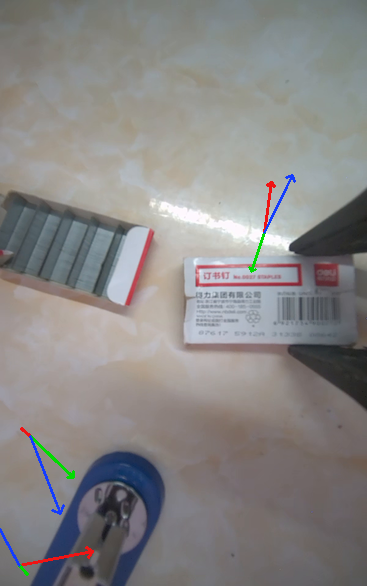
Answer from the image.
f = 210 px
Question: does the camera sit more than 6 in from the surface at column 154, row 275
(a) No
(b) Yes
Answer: (a)

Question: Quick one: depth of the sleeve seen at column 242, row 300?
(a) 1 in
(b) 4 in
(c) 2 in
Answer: (b)

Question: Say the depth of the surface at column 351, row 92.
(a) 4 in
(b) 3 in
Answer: (a)

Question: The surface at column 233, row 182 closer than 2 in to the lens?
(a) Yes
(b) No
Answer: (b)

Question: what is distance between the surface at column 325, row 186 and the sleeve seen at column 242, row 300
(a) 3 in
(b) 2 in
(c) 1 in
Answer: (a)

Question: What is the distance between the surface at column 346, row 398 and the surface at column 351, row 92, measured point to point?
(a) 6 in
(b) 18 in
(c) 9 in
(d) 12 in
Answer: (a)

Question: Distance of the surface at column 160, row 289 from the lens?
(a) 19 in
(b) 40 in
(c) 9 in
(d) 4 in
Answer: (d)

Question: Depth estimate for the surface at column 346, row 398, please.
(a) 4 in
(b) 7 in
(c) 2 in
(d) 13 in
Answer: (a)

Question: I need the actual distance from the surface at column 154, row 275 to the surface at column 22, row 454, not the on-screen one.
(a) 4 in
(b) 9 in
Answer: (a)

